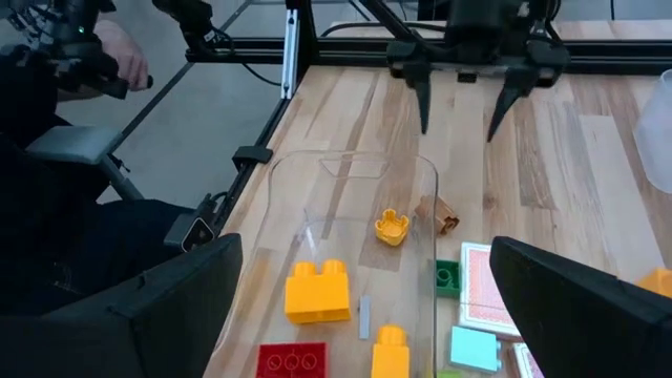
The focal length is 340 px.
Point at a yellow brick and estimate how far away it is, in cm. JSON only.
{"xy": [316, 292], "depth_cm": 33.9}
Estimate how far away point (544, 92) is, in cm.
54.2
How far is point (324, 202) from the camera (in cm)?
45.8
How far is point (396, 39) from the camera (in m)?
0.655
